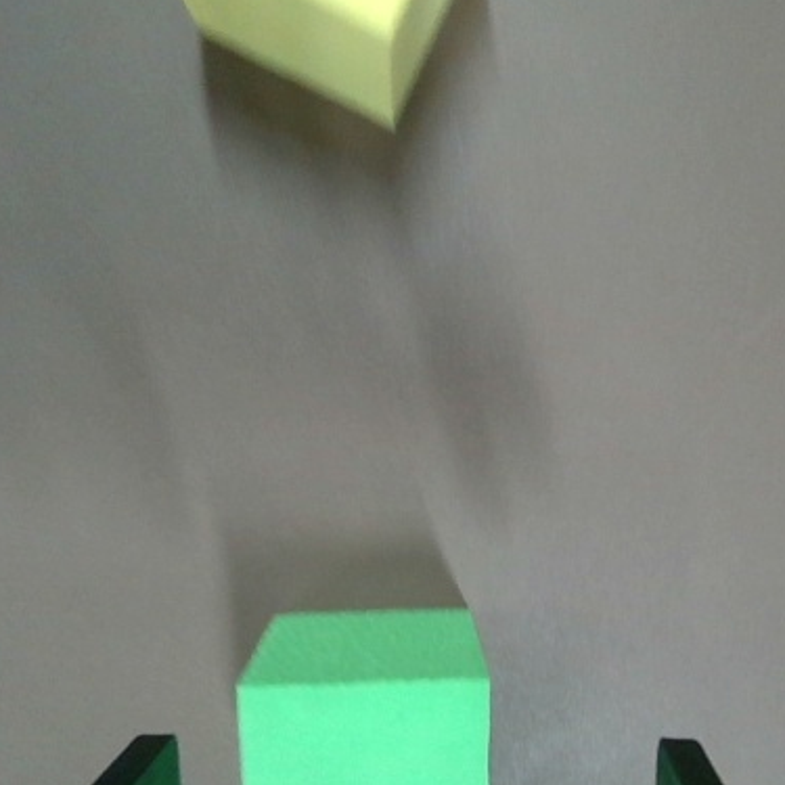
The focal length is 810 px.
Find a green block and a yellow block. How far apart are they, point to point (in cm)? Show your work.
Green block: at (363, 704), depth ≈ 18.6 cm
Yellow block: at (348, 34), depth ≈ 18.2 cm
Difference in the image plane ≈ 15.2 cm
Depth difference = 18.6 - 18.2 = 0.4 cm
Total distance = √(difference in the image plane² + depth difference²) = √(15.2² + 0.4²) = 15.2 cm
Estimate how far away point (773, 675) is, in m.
0.26
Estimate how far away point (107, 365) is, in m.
0.23
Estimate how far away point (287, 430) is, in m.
0.24
